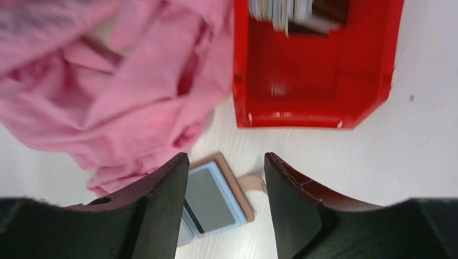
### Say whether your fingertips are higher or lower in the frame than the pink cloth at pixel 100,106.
lower

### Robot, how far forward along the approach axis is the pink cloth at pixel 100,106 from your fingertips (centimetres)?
6.5 centimetres

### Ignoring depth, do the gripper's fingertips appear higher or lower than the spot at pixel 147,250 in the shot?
higher

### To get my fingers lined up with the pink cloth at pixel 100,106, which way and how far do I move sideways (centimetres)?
left: 11.1 centimetres

